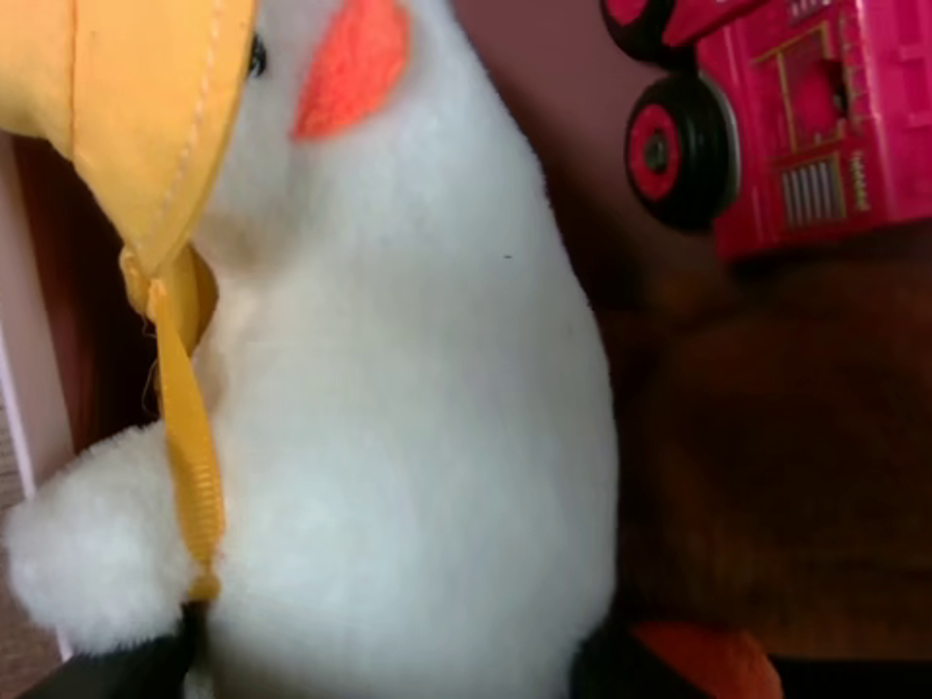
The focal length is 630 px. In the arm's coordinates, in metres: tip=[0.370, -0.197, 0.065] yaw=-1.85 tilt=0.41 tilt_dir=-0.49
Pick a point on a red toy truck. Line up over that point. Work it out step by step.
Red toy truck: pixel (812, 134)
Going straight down, the gripper lands at: (369, 573)
Offset right in the image ≈ 0.080 m
Offset up in the image ≈ 0.072 m
Image right, in the arm's axes = (cos(yaw), sin(yaw)) = (cos(-1.85), sin(-1.85)) = (-0.276, -0.961)
Image up, in the arm's axes = (-sin(yaw), cos(yaw)) = (0.961, -0.276)
Move = offset right × image right + offset up × image up = 0.080 × (-0.276, -0.961) + 0.072 × (0.961, -0.276) = (0.047, -0.097) m
New position = tip + move = (0.370, -0.197) + (0.047, -0.097) = (0.417, -0.294) m
Length of the move = √(0.047² + (-0.097)²) = 0.108 m
Lined up already (within 0.02 m)? 0.108 ≥ 0.02, so no
